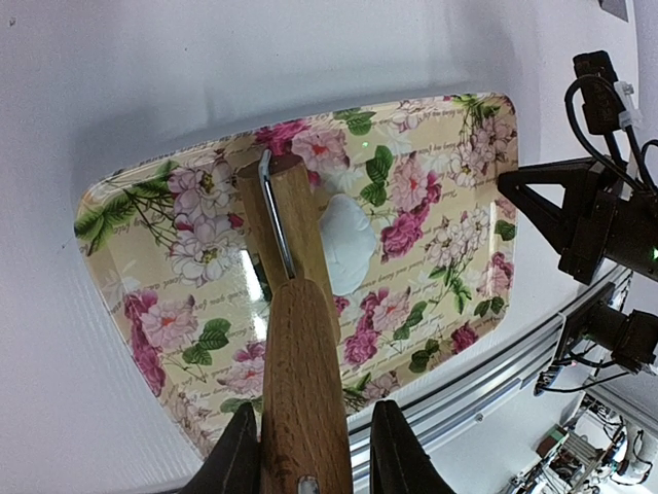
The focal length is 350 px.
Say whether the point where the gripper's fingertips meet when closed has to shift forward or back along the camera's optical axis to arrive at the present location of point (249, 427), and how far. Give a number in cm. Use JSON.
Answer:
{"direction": "back", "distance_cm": 1.8}

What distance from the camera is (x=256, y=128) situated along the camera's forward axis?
0.172 m

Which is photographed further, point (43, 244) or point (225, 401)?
point (225, 401)

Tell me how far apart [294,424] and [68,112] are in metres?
0.164

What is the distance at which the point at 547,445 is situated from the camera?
23.12 inches

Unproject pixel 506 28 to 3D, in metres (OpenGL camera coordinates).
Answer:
(0.152, 0.174, -0.223)

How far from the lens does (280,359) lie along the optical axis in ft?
0.338

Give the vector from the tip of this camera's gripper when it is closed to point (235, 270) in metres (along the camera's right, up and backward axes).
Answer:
(-0.046, 0.036, -0.094)

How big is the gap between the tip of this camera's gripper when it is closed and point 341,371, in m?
0.161

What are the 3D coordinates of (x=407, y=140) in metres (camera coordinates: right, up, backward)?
(0.055, 0.063, -0.209)

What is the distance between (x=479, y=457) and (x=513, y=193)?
1.376 ft

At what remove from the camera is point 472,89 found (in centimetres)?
22.4

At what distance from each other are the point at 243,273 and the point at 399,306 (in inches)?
4.74

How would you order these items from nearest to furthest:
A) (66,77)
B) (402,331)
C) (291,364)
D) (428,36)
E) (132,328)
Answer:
(291,364) < (66,77) < (132,328) < (428,36) < (402,331)

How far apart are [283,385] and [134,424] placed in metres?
0.172

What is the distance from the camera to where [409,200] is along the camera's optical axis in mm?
224

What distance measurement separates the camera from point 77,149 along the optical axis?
0.137 m

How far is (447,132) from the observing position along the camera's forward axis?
22.1 cm

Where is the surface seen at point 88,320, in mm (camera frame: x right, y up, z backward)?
(-128, -44, -161)

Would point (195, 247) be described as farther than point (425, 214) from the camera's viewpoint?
No

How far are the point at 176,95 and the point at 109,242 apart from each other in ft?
0.261

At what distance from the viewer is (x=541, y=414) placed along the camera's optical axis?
50.6 centimetres

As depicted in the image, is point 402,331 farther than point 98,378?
Yes

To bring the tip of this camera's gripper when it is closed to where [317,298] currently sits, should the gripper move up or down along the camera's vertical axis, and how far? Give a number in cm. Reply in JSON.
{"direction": "up", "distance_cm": 3.0}

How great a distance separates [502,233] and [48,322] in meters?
0.335

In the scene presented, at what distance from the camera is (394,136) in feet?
0.668

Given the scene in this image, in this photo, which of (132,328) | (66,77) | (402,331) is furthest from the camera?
(402,331)
